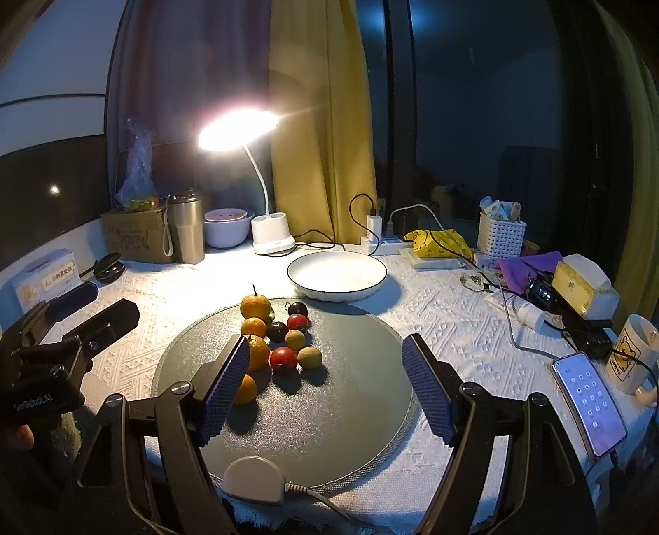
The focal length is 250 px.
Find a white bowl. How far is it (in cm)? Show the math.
Location: (328, 275)
Opposite edges: (288, 276), (385, 276)
Apparent size = 385 - 288 = 97 px
True size ≈ 17.3 cm
Distance = focal length * true size / apparent size = 250 * 17.3 / 97 = 44.6 cm
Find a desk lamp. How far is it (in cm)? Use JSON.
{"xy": [237, 129], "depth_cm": 42.2}
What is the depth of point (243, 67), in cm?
43.6
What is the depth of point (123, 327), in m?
0.108
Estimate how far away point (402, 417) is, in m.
0.207
